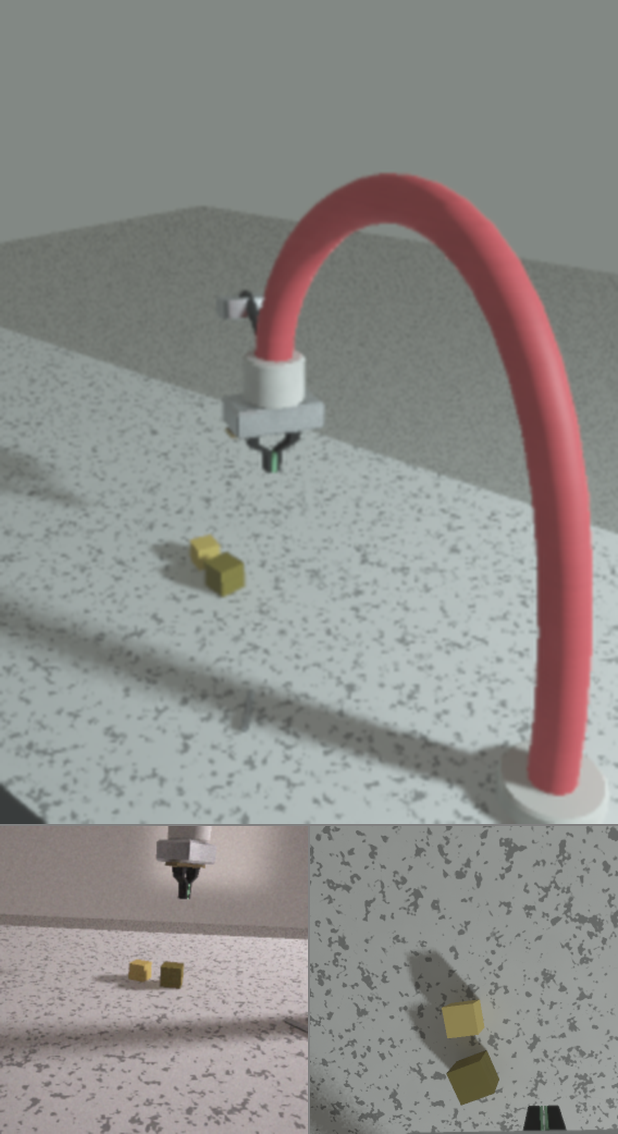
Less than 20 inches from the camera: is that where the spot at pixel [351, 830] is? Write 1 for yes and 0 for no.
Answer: 1
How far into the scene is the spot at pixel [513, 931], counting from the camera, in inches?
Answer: around 10.9 inches
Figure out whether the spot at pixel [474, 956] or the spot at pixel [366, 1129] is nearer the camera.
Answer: the spot at pixel [474, 956]
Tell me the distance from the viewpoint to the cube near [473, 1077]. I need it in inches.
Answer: around 10.3 inches
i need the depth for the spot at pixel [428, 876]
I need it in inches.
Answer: around 11.5 inches
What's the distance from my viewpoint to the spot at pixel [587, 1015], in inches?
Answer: around 10.3 inches
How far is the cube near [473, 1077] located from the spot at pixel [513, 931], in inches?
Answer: around 5.4 inches
